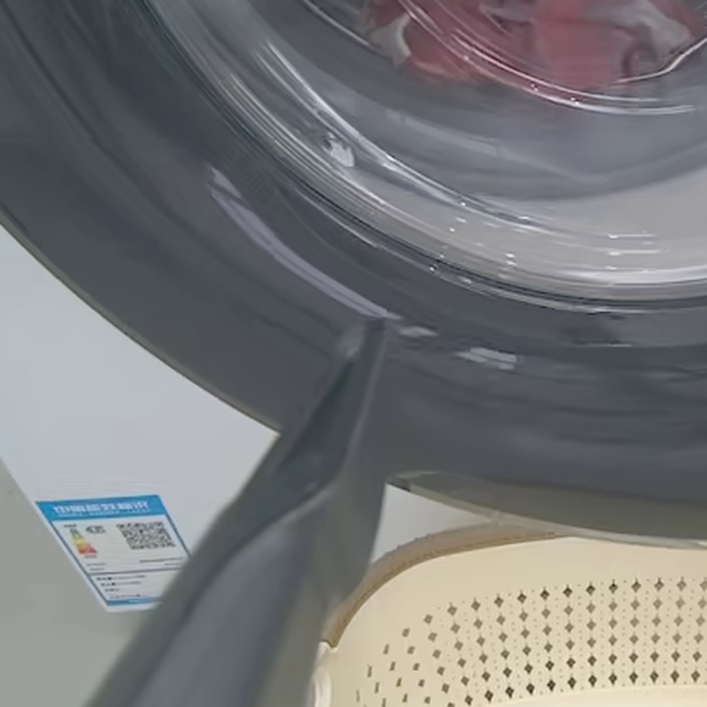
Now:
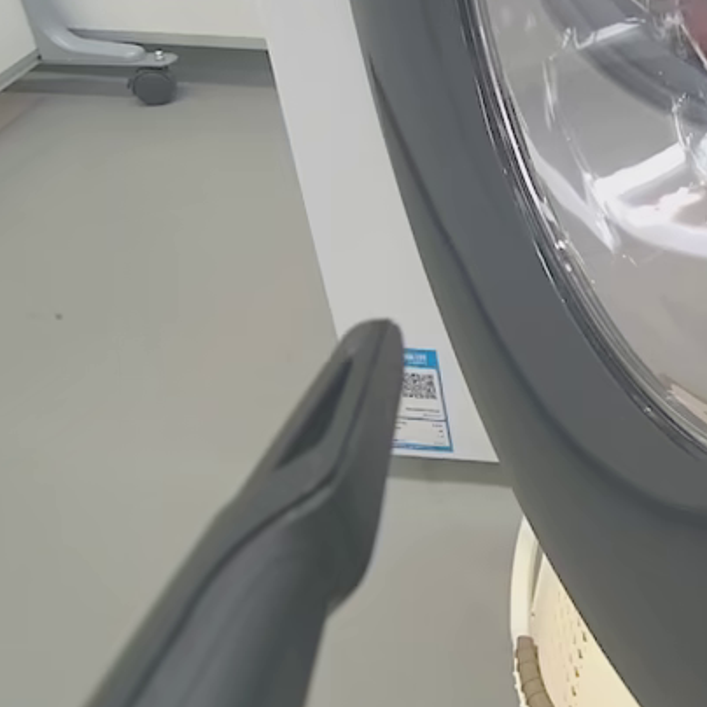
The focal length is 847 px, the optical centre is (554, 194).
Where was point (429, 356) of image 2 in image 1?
[152, 501]
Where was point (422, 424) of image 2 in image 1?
[167, 571]
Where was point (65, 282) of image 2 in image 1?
out of view
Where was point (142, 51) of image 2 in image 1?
out of view
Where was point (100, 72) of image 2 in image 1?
out of view
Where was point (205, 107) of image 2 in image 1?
out of view
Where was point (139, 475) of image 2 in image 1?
out of view
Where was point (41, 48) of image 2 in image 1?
out of view
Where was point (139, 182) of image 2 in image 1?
out of view
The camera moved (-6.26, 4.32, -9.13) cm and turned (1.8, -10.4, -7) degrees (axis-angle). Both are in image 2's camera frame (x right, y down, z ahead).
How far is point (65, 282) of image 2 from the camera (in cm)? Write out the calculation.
Match in image 1: out of view, so can't triangulate
Depth by eye ≈ 82.3 cm
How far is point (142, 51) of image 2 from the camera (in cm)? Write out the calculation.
Match in image 1: out of view, so can't triangulate
Depth by eye ≈ 111.4 cm
